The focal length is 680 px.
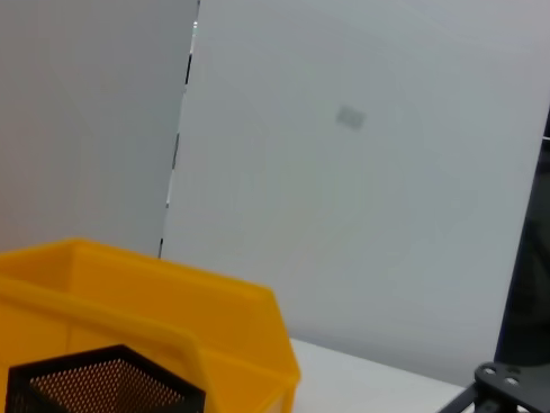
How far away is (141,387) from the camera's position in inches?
14.89

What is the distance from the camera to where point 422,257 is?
775 mm

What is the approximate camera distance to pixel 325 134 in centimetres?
77.4

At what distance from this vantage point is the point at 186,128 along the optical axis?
0.796 metres

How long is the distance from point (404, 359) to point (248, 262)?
208 millimetres

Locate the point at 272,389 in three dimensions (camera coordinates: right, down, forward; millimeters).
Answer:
(-2, 134, 507)

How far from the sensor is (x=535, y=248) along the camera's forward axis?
2067mm

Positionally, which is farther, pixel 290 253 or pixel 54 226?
pixel 290 253

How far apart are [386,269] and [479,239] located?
105 mm

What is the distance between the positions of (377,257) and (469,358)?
0.488 ft

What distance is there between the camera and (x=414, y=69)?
74.9 centimetres

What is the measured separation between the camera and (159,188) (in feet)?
2.583

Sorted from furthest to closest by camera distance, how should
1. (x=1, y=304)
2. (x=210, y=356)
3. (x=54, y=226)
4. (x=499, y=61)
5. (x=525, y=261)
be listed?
(x=525, y=261) > (x=499, y=61) > (x=54, y=226) > (x=210, y=356) > (x=1, y=304)

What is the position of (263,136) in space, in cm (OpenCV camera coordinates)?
(-1.3, -8.0, 78.5)

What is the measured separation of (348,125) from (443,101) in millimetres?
104

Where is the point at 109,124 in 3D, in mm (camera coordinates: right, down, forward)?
(-161, -80, 659)

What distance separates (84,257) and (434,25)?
439 mm

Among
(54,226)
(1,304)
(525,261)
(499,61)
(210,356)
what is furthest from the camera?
(525,261)

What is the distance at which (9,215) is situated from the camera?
0.549m

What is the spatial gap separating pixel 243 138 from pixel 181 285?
28.9cm

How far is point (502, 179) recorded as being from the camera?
750mm

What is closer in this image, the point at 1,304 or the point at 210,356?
the point at 1,304

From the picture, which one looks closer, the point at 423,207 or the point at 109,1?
the point at 109,1
